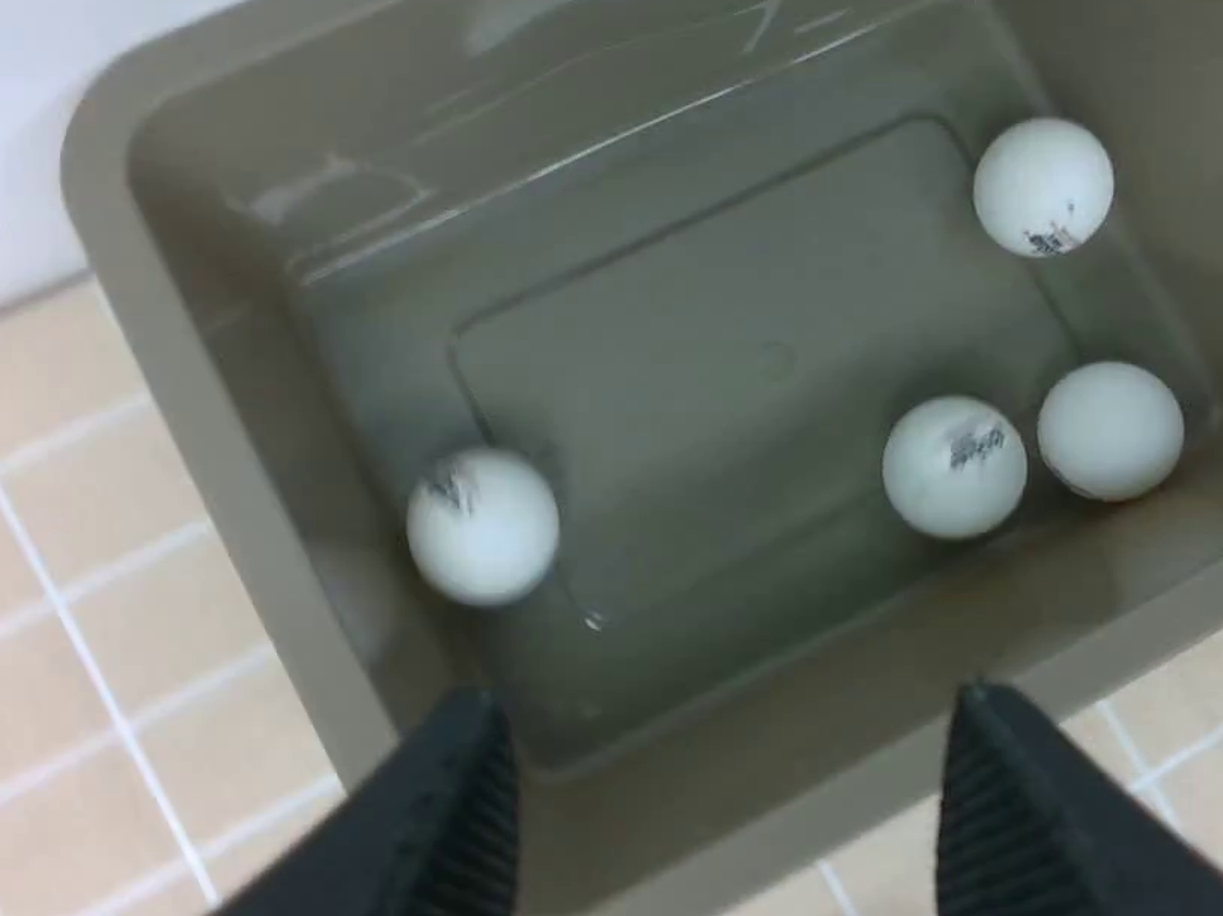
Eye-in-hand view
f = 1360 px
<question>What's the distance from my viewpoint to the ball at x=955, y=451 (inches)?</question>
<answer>14.5</answer>
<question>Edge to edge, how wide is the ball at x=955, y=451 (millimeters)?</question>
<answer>39</answer>
